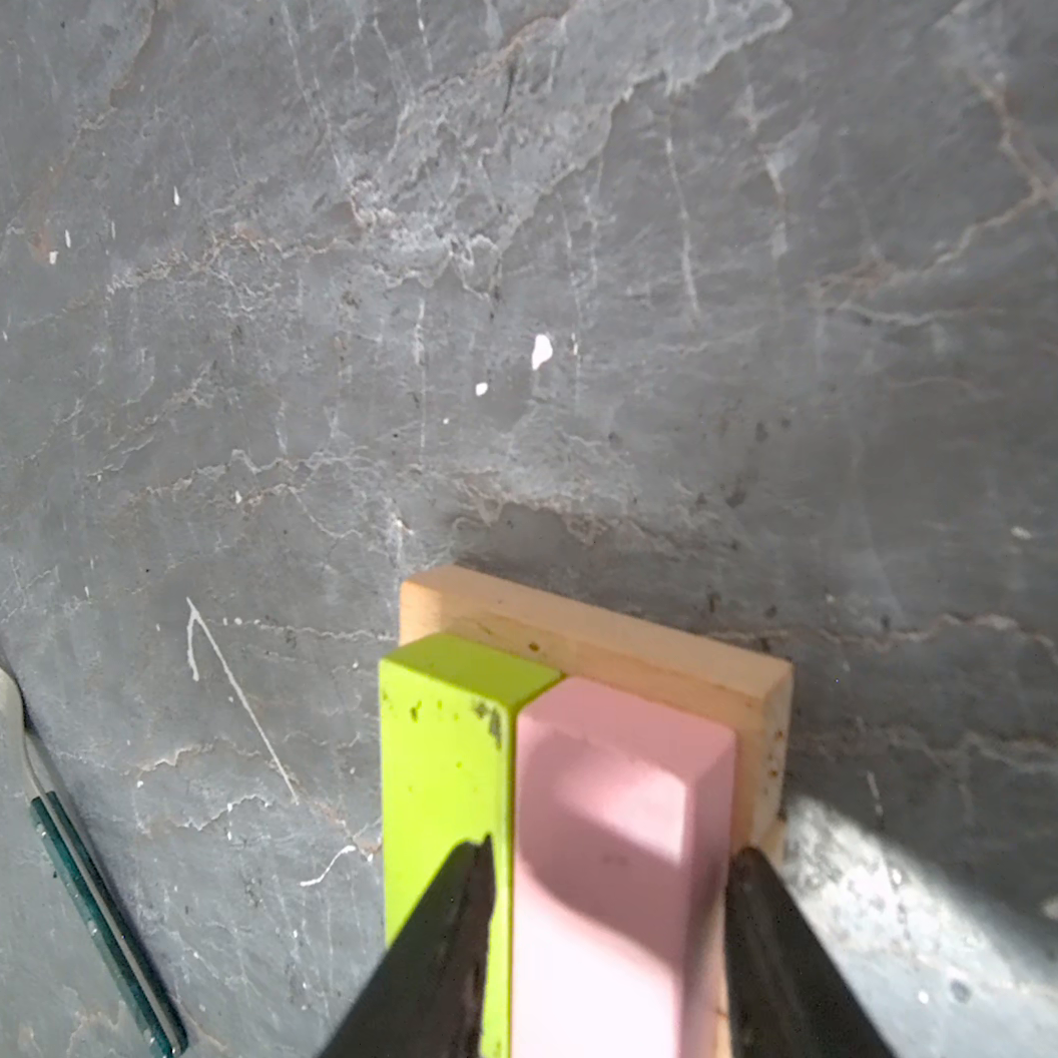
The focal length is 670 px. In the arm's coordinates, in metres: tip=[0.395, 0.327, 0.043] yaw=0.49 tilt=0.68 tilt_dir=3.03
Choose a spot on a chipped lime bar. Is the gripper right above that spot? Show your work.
Chipped lime bar: pixel (441, 754)
Where the gripper would land: (601, 874)
Offset right in the picture ≈ -0.029 m
Offset up in the picture ≈ 0.009 m
Picture right, in the arm's axes = (cos(yaw), sin(yaw)) = (cos(0.49), sin(0.49)) = (0.882, 0.471)
Picture up, in the arm's axes = (-sin(yaw), cos(yaw)) = (-0.471, 0.882)
Move = offset right × picture right + offset up × picture up = -0.029 × (0.882, 0.471) + 0.009 × (-0.471, 0.882) = (-0.030, -0.006) m
Target = tip + move = (0.395, 0.327) + (-0.030, -0.006) = (0.365, 0.321) m
Distance to move = √((-0.030)² + (-0.006)²) = 0.031 m
Lined up (within 0.02 m)? 0.031 ≥ 0.02, so no
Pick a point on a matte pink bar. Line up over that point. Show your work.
Matte pink bar: pixel (624, 784)
Where the gripper would land: (601, 874)
Offset right in the picture ≈ 0.005 m
Offset up in the picture ≈ 0.014 m
Picture right, in the arm's axes = (cos(yaw), sin(yaw)) = (cos(0.49), sin(0.49)) = (0.882, 0.471)
Picture up, in the arm's axes = (-sin(yaw), cos(yaw)) = (-0.471, 0.882)
Move = offset right × picture right + offset up × picture up = 0.005 × (0.882, 0.471) + 0.014 × (-0.471, 0.882) = (-0.002, 0.015) m
Target = tip + move = (0.395, 0.327) + (-0.002, 0.015) = (0.393, 0.342) m
Distance to move = √((-0.002)² + 0.015²) = 0.015 m
Lined up to begin with (within 0.02 m)? 0.015 < 0.02, so yes
